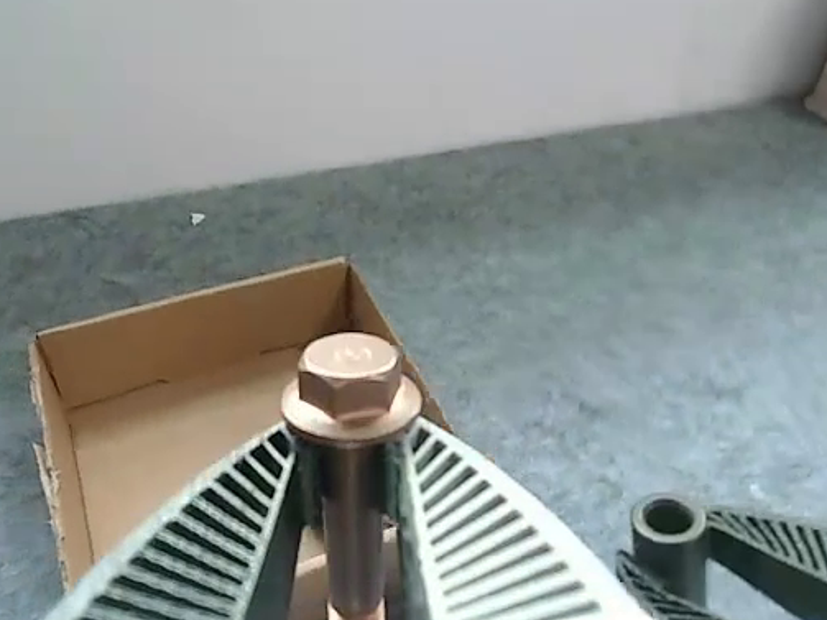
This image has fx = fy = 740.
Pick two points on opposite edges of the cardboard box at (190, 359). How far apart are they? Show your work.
Actual span ≈ 15.9 cm
Edge pixels: (39, 470), (324, 261)
Apparent span = √((324 − 39)² + (470 − 261)²) = 353 px
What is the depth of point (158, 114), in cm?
45.5
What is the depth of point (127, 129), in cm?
45.6
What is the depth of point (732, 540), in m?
0.196
